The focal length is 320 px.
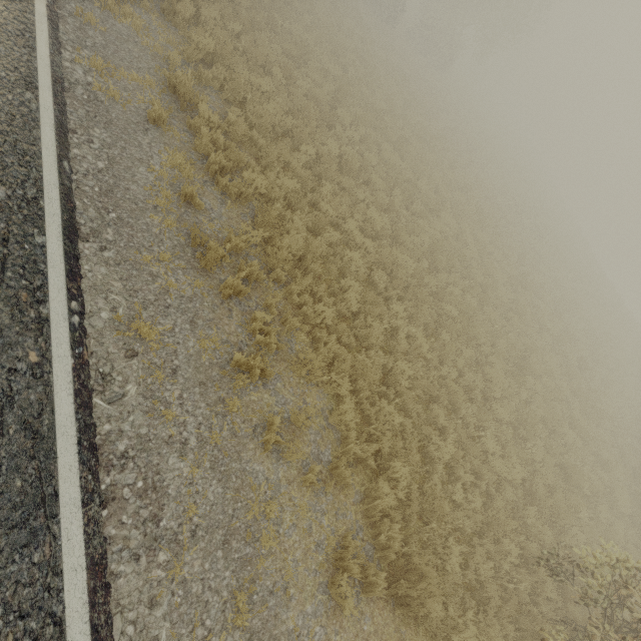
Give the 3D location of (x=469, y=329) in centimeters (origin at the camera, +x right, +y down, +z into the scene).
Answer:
(491, 28, 1059)

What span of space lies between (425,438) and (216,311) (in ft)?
15.8

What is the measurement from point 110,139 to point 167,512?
610 centimetres

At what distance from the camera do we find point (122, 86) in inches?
255

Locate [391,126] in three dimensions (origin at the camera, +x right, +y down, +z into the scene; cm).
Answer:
(337, -926, 1531)

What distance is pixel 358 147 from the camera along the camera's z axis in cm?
1152

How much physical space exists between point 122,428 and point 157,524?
45.5 inches

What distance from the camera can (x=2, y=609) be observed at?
8.61 feet

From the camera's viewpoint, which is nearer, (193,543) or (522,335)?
(193,543)

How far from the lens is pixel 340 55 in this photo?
15984 mm

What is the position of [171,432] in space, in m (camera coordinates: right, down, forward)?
(-1.89, 1.42, 4.06)

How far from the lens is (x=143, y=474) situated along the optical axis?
3.72m

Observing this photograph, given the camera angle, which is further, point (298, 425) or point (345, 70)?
point (345, 70)

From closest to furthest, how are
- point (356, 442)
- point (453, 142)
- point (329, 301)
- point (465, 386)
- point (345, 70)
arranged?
point (356, 442) → point (329, 301) → point (465, 386) → point (345, 70) → point (453, 142)

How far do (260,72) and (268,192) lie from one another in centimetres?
584

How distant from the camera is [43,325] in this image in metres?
3.70

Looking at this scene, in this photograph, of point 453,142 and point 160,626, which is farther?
point 453,142

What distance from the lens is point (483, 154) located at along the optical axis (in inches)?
1030

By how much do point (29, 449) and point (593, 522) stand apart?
43.0 feet

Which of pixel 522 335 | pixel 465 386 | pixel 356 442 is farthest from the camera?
pixel 522 335

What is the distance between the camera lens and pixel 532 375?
37.4 ft

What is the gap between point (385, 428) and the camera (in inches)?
233

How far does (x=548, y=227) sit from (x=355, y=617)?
105ft
